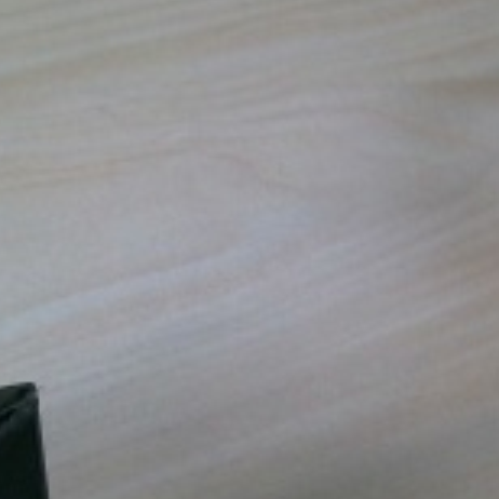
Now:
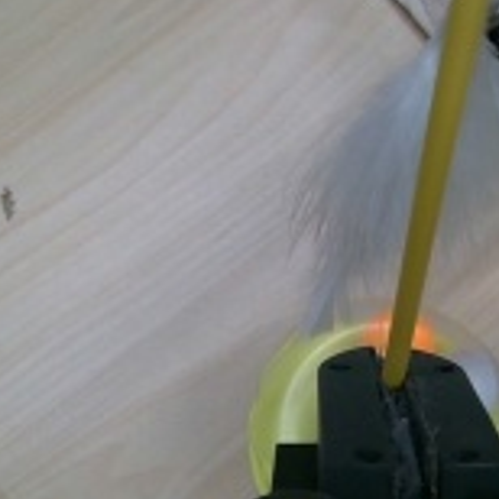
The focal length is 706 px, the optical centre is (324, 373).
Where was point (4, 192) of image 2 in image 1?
out of view
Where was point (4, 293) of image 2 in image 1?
out of view
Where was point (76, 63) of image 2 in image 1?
out of view
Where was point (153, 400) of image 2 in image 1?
out of view
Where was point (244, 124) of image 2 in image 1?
out of view
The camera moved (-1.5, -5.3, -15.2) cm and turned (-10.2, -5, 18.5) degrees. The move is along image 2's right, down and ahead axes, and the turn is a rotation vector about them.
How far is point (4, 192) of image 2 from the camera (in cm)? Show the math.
Match in image 1: out of view, so can't triangulate
Depth by eye ~ 32.7 cm
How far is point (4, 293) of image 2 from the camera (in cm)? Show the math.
Match in image 1: out of view, so can't triangulate
Depth by eye ~ 32.1 cm
